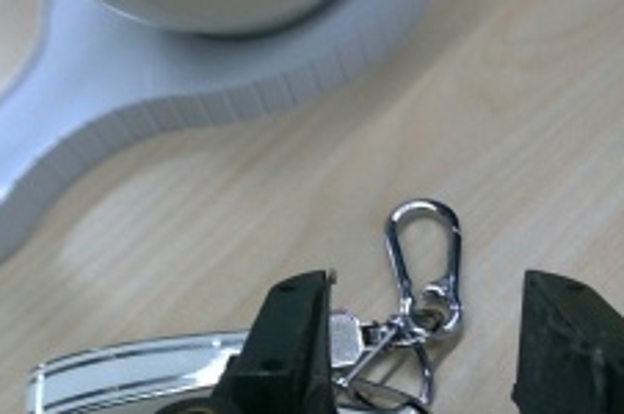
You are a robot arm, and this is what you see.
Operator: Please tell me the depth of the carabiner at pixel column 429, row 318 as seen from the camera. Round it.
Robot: 6in
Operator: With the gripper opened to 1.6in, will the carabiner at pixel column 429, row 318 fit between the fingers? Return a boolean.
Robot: True
